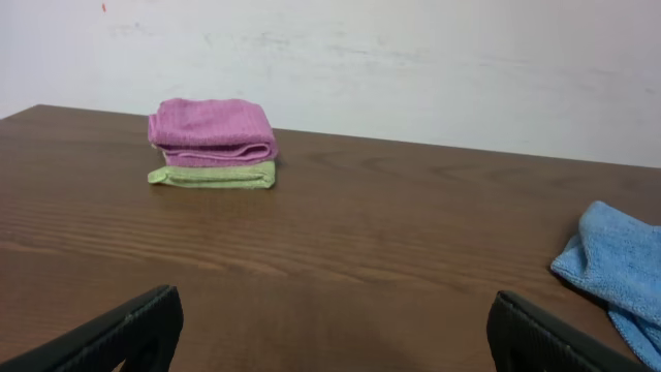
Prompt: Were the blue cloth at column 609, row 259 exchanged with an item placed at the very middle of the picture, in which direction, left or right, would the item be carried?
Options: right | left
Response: right

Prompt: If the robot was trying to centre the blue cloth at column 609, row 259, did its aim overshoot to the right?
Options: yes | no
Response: no

